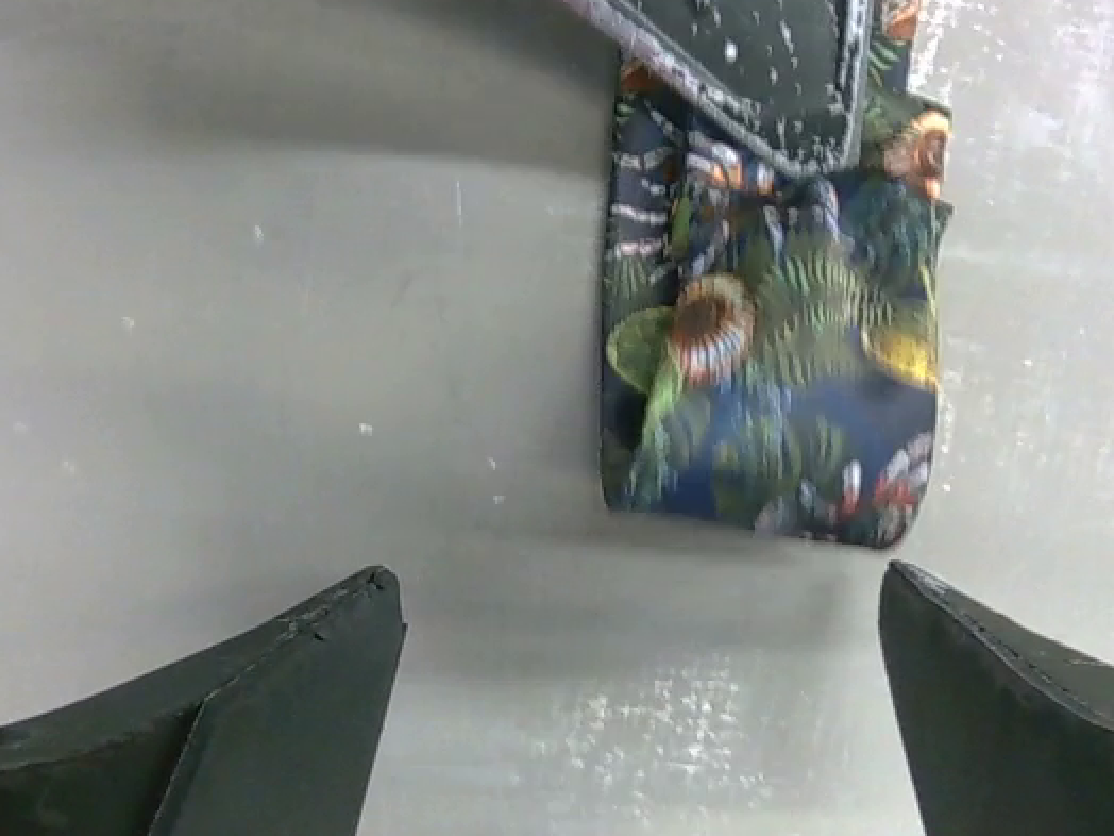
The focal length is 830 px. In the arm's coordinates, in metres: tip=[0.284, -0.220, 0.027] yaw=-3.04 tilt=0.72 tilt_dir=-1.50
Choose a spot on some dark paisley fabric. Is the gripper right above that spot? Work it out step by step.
Dark paisley fabric: at (770, 307)
Going straight down, the gripper lands at: (635, 567)
Gap right in the image ≈ 0.021 m
Gap up in the image ≈ 0.048 m
Image right, in the arm's axes = (cos(yaw), sin(yaw)) = (cos(-3.04), sin(-3.04)) = (-0.995, -0.101)
Image up, in the arm's axes = (-sin(yaw), cos(yaw)) = (0.101, -0.995)
Move = gap right × image right + gap up × image up = 0.021 × (-0.995, -0.101) + 0.048 × (0.101, -0.995) = (-0.016, -0.050) m
Target = tip + move = (0.284, -0.220) + (-0.016, -0.050) = (0.268, -0.270) m
Distance to move = √((-0.016)² + (-0.050)²) = 0.052 m
Lined up (within 0.02 m)? 0.052 ≥ 0.02, so no
